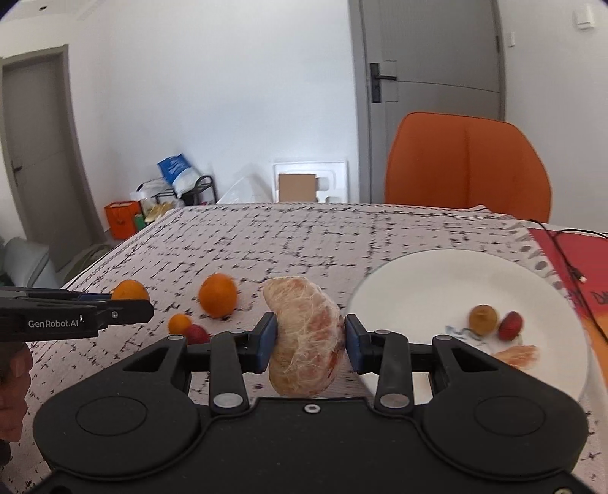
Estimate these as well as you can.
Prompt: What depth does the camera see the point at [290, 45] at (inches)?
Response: Approx. 52.6 inches.

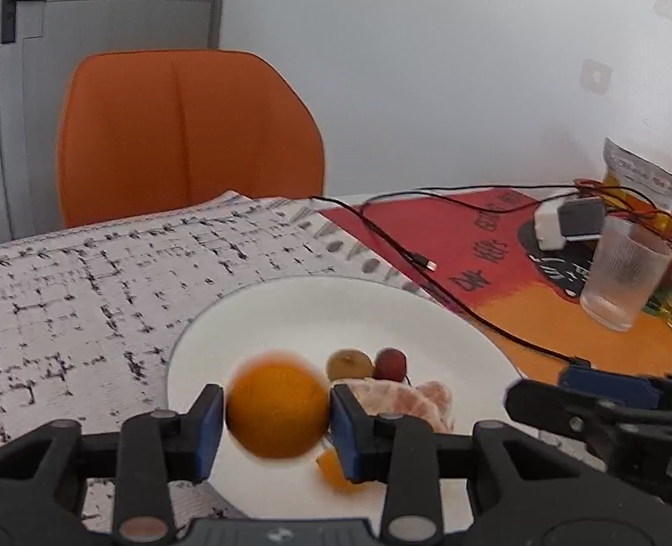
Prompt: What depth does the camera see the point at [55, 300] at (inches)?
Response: Approx. 11.6 inches.

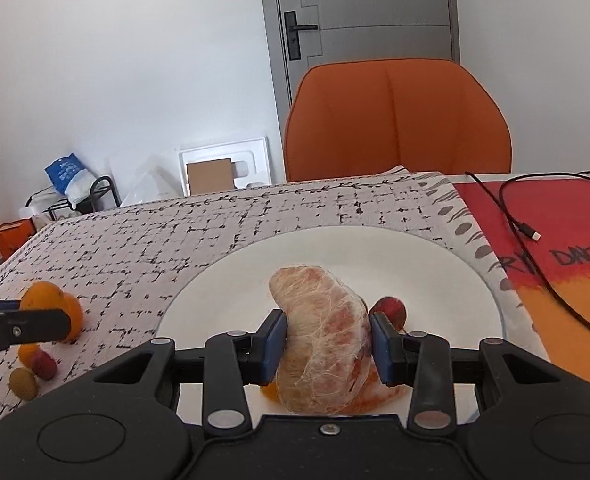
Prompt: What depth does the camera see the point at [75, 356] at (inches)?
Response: Approx. 9.5 inches.

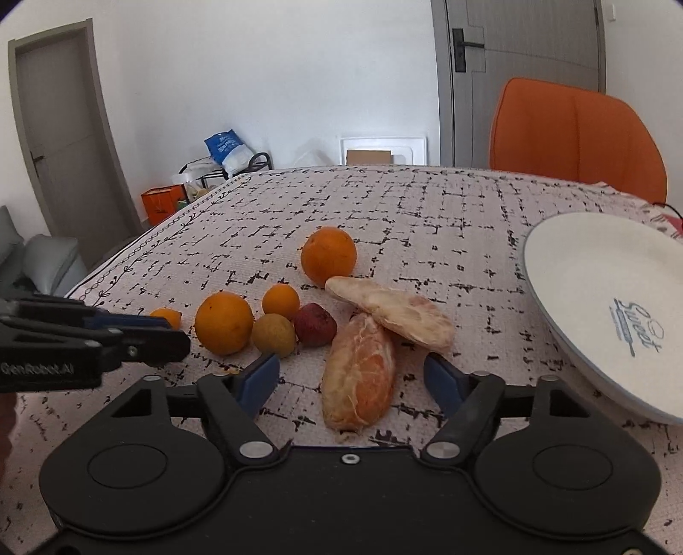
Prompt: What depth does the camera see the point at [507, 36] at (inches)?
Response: Approx. 40.4 inches.

